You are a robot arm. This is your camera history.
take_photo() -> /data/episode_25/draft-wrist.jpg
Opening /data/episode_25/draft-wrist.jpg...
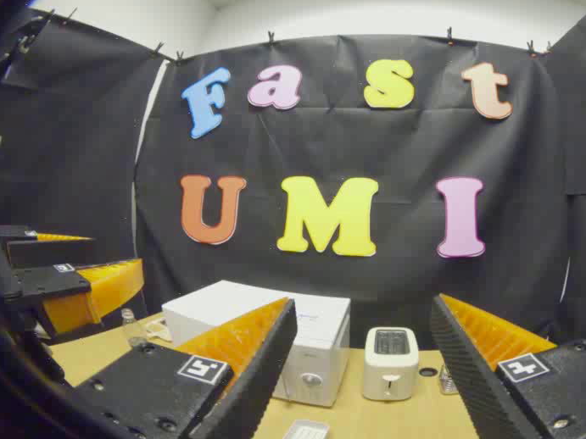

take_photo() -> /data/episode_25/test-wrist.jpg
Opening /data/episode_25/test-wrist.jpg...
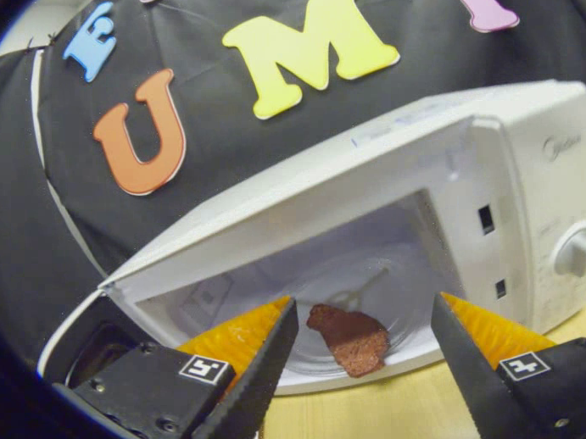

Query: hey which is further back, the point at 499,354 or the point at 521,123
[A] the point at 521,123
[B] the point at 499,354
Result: A
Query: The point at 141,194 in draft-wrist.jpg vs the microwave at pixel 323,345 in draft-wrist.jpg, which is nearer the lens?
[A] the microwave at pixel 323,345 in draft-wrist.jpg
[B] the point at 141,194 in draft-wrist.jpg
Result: A
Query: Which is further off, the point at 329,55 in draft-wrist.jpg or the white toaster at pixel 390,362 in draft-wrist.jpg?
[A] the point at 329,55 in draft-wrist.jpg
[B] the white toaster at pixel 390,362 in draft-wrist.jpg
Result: A
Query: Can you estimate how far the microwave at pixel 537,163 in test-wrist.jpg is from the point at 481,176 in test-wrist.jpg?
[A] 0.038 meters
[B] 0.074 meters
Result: A
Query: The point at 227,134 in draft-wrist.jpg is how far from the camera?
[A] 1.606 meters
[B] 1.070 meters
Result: B
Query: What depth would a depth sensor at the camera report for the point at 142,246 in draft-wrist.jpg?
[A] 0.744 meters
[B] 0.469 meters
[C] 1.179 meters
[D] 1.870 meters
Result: C
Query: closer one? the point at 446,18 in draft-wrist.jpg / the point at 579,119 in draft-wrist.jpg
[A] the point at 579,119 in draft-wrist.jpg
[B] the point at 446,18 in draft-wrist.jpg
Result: A
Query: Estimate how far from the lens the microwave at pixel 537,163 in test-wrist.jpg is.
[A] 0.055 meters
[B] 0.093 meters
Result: B
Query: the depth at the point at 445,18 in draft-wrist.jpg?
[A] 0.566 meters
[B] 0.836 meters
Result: B
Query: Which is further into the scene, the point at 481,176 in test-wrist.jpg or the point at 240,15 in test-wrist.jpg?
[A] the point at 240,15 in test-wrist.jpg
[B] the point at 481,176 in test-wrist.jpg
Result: A
